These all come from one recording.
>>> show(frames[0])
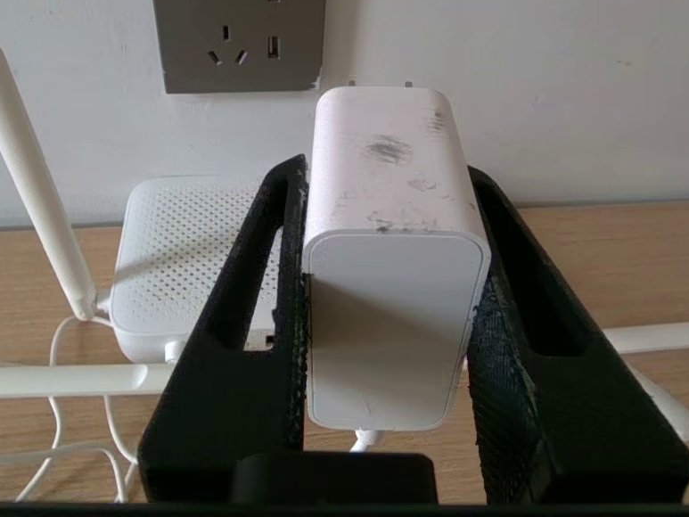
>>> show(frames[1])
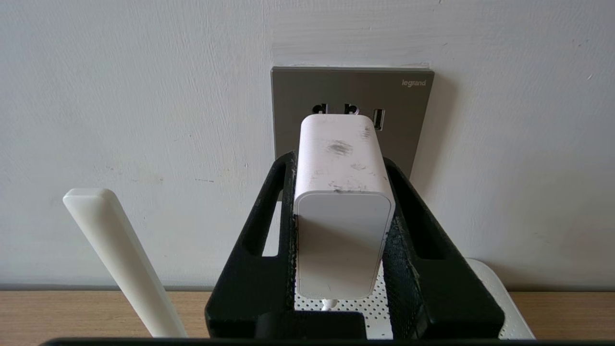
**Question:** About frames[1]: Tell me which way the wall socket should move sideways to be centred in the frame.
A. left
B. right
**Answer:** A

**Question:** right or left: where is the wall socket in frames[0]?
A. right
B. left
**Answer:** B

